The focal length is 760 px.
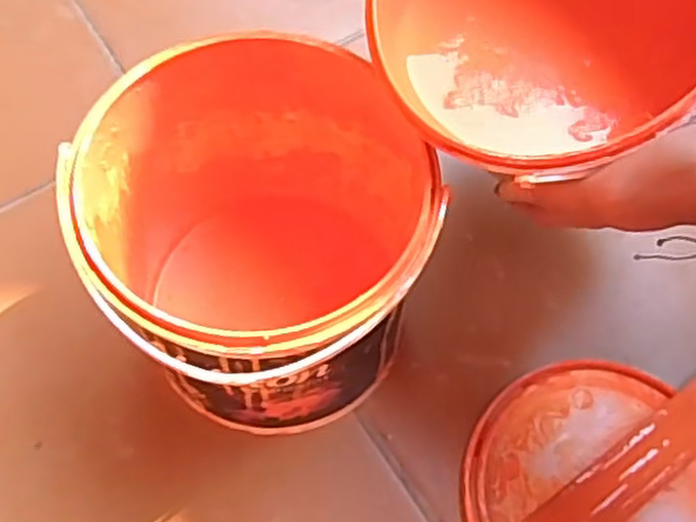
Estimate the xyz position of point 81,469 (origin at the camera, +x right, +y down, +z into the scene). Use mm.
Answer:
(-170, 134, 494)

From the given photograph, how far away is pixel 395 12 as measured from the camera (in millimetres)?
395

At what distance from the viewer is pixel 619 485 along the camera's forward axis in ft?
1.533

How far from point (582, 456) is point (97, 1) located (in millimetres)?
533

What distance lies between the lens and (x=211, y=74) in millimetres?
433

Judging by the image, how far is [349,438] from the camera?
502mm

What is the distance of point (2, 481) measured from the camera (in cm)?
49.2

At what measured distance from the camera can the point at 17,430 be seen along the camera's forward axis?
50.2cm

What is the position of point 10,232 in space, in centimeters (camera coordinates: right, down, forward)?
(-24.3, -2.0, 56.6)

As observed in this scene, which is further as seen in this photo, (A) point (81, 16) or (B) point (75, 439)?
(A) point (81, 16)

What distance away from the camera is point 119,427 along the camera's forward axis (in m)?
0.503

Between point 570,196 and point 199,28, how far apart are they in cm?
41.4

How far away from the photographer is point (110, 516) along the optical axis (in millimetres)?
482

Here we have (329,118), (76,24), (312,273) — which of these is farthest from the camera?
(76,24)

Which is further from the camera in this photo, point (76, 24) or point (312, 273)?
point (76, 24)

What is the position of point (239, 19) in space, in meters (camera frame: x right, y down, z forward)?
(-0.091, -0.203, 0.656)

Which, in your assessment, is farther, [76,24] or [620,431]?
[76,24]

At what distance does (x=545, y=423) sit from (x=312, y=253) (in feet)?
0.655

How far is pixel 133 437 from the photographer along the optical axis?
19.73 inches

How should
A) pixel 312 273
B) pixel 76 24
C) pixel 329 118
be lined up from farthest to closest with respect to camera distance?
pixel 76 24 → pixel 312 273 → pixel 329 118

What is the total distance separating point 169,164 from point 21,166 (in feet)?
0.571

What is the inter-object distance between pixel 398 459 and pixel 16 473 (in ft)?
0.800

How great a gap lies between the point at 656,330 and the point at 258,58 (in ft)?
1.117
